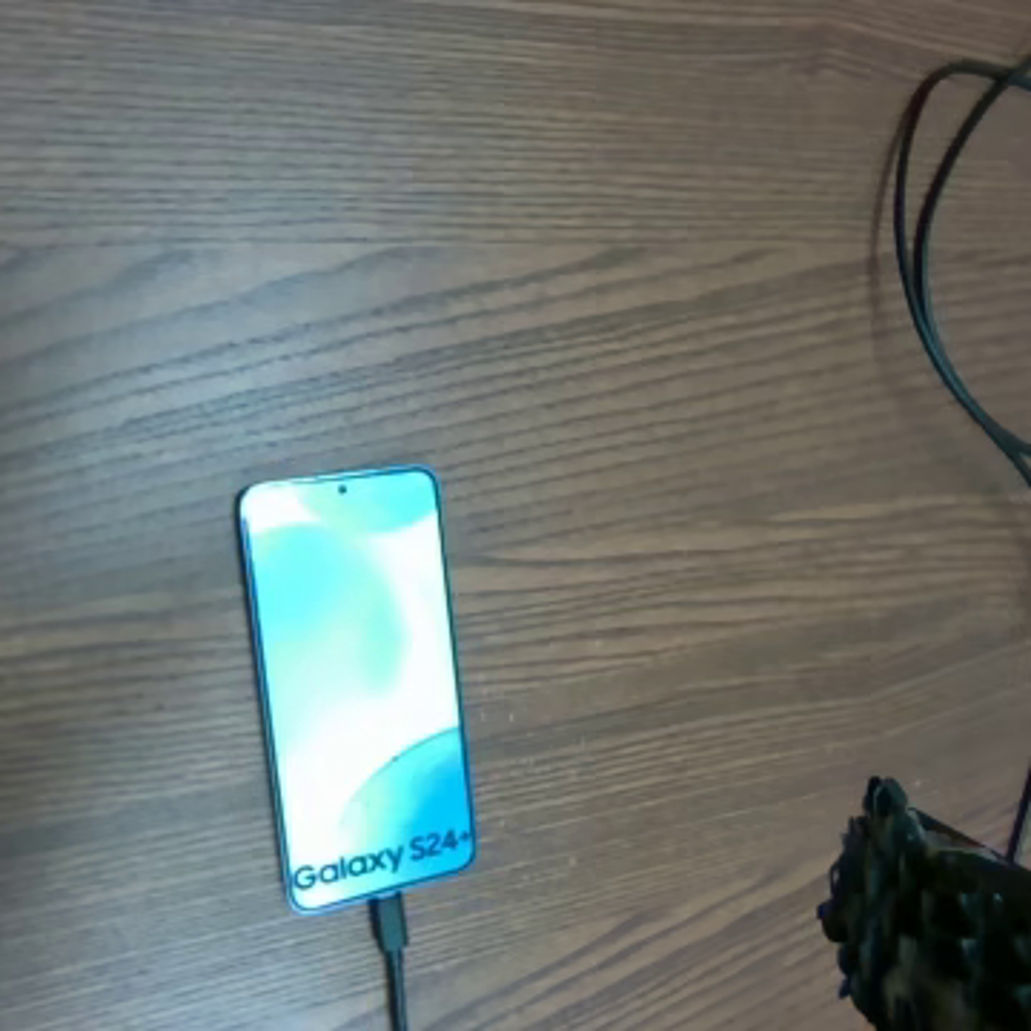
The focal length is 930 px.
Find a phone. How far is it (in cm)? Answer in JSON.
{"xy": [345, 528], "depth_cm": 33.8}
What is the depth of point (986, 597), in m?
0.47
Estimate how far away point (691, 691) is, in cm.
40.6
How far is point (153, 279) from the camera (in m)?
0.32
